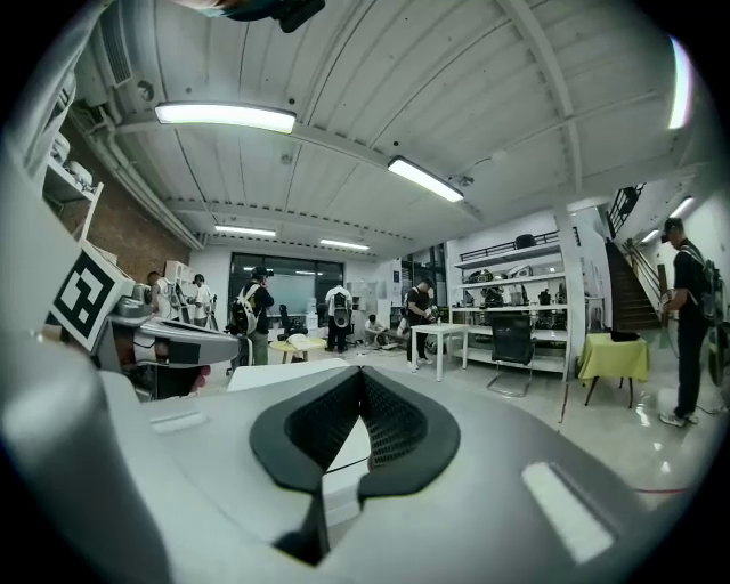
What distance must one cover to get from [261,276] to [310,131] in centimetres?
169.7

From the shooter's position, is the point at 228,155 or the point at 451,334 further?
the point at 451,334

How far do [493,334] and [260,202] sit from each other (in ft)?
13.767

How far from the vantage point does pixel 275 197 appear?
259.8cm

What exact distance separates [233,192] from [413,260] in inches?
243.74

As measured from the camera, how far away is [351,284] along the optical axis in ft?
17.477

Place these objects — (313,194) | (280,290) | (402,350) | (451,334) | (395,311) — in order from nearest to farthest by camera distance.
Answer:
1. (313,194)
2. (451,334)
3. (402,350)
4. (280,290)
5. (395,311)

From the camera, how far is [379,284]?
5809 mm

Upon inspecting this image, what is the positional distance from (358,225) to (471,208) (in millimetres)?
2387

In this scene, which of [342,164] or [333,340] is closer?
[342,164]

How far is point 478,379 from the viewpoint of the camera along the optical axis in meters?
2.065

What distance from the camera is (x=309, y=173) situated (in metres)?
2.119

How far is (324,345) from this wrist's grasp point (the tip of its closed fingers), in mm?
1750

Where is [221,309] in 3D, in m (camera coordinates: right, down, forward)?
(-3.884, 0.647, 3.914)

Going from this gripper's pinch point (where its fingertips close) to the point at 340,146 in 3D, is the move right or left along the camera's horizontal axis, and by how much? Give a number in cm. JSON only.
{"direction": "left", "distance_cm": 23.5}

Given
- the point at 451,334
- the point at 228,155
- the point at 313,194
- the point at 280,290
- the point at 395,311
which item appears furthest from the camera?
the point at 395,311

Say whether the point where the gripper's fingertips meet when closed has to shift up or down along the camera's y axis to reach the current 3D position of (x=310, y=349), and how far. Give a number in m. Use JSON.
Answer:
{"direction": "down", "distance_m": 0.559}

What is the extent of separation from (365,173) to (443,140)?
43.20 inches

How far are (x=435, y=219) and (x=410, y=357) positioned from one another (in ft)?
9.400

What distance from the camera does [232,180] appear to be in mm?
1972

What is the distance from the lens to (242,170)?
5.995ft

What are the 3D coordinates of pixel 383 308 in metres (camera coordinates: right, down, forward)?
(0.654, 0.751, 5.701)

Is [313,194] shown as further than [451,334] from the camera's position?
No

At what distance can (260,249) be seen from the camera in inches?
179.42

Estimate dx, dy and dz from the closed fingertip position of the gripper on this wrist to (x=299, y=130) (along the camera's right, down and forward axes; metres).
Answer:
(-0.616, -1.549, 1.161)

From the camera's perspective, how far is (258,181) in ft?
7.007

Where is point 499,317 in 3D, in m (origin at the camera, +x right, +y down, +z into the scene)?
(1.671, 0.393, 1.808)
